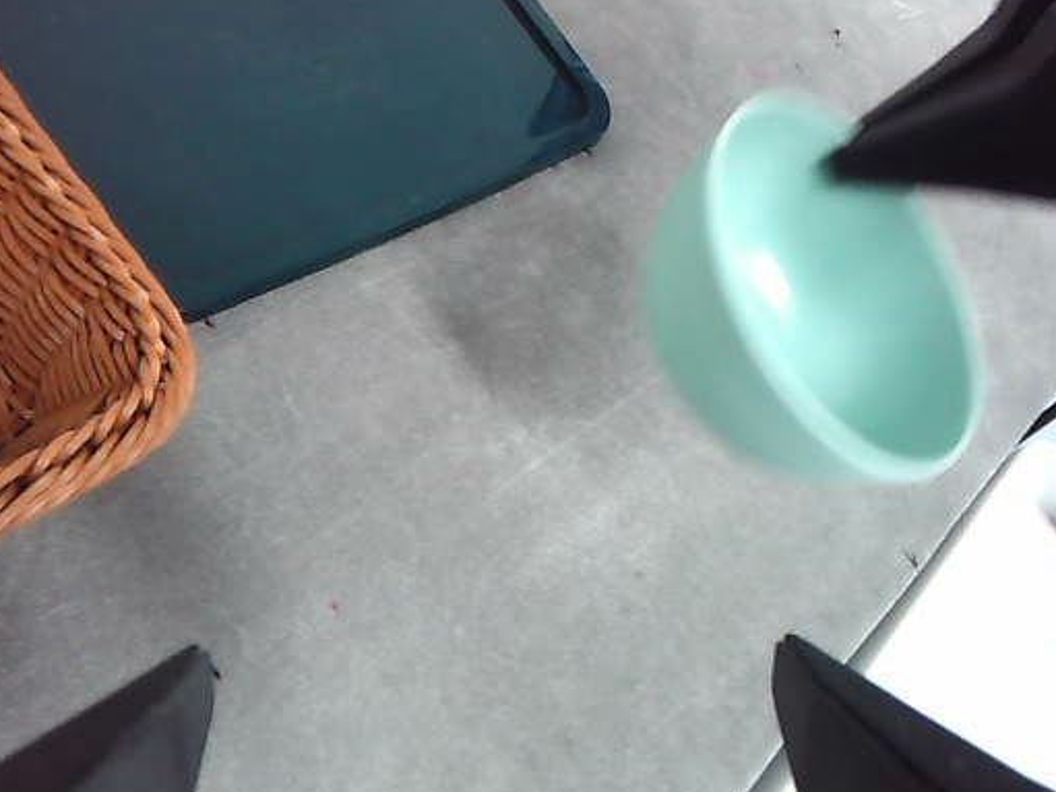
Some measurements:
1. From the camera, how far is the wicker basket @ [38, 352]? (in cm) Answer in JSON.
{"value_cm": 27.8}
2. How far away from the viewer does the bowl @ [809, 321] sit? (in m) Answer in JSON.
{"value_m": 0.330}
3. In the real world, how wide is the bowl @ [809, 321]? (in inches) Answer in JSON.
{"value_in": 4.5}
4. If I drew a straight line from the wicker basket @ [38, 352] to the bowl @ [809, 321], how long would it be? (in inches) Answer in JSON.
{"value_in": 9.9}
